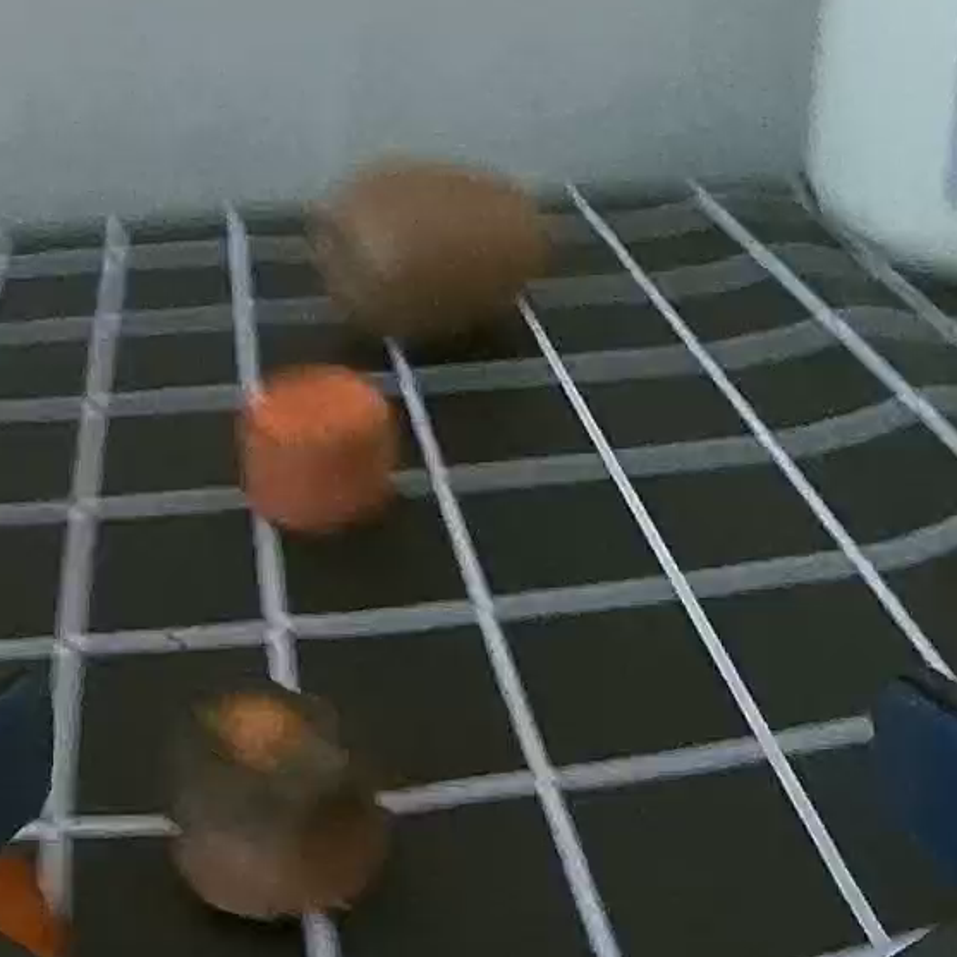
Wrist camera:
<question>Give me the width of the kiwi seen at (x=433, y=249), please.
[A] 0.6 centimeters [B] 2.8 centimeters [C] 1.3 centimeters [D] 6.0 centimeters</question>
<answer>D</answer>
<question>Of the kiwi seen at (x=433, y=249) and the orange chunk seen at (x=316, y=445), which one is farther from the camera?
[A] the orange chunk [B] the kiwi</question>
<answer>B</answer>
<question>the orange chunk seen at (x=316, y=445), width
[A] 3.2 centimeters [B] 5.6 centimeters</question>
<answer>A</answer>
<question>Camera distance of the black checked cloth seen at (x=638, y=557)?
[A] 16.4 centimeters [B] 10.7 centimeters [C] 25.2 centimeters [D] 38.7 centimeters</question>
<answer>C</answer>
